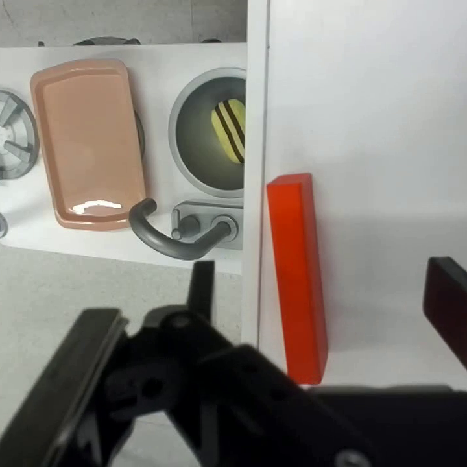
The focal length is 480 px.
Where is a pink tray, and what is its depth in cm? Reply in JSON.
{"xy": [91, 143], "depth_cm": 65.8}
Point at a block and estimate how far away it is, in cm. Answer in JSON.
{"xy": [294, 272], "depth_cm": 19.9}
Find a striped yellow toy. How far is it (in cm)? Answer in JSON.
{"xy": [231, 130], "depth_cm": 63.9}
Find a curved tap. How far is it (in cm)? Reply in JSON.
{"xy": [176, 246], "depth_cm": 50.2}
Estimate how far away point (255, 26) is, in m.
0.21
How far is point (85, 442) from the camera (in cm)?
8.6
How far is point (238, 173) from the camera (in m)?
0.65
